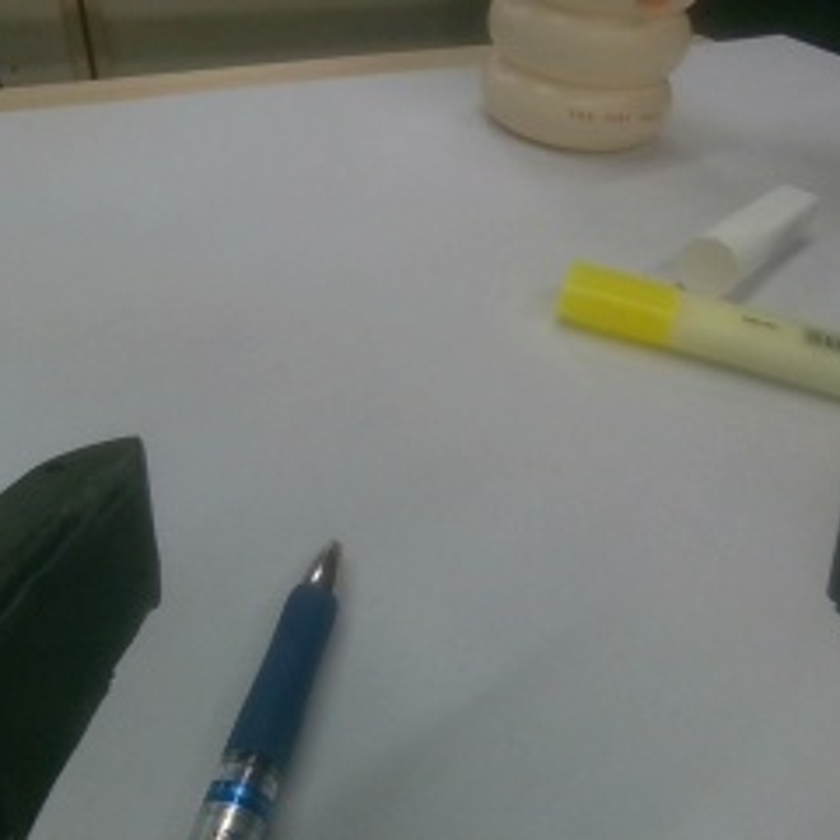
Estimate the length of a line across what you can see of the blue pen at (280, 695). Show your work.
Physical size ≈ 1.1 cm
Edges: (252, 686), (305, 704)
Size in pixels = √((305 - 252)² + (704 - 686)²) = 56 px
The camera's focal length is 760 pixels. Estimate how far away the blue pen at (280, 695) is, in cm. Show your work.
Depth = focal length · physical size / size in pixels = 760 · 1.1 / 56 = 14.9 cm
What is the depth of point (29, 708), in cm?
6.6
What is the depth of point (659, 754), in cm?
15.7
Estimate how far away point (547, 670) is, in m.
0.169
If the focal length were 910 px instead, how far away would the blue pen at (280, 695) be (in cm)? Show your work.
Depth = focal length · physical size / size in pixels = 910 · 1.1 / 56 = 17.9 cm
